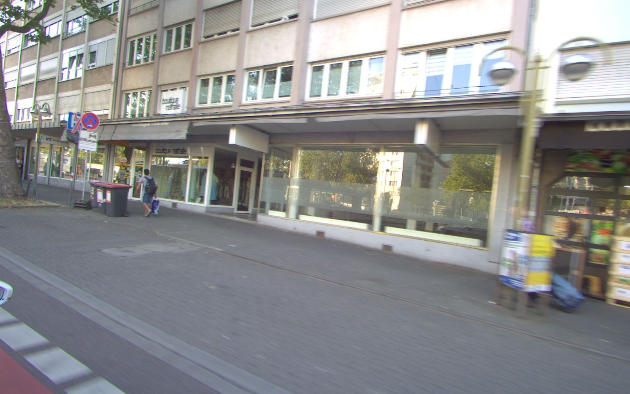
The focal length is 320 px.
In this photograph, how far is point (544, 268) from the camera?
198 inches

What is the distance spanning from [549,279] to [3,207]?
1439 cm

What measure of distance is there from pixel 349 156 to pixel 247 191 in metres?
7.90

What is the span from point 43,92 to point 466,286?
29.7 meters

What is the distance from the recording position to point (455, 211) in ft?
28.8

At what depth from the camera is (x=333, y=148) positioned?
1125 centimetres

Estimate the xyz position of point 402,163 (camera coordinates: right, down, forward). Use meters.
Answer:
(3.59, -1.68, 13.46)

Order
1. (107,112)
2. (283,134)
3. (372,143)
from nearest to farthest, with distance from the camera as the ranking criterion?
(372,143)
(283,134)
(107,112)

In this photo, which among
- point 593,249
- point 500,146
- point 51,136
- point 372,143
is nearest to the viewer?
point 593,249

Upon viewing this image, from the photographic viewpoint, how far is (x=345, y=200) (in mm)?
10516

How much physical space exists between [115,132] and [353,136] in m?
12.1

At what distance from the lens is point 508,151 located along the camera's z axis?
8.18 metres

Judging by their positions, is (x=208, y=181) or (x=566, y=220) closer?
(x=566, y=220)

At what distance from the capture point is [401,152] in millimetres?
10847

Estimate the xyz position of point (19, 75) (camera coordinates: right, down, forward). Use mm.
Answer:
(-23689, -10058, 25868)

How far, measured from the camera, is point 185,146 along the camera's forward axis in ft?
48.4

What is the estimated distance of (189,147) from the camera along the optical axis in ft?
48.0

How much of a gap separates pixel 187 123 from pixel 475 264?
10.1 metres

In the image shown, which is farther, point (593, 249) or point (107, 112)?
point (107, 112)

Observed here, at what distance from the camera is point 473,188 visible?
2115cm

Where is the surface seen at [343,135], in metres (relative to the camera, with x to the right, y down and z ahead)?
(0.87, -2.22, 10.59)

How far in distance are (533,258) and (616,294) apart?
10.6ft
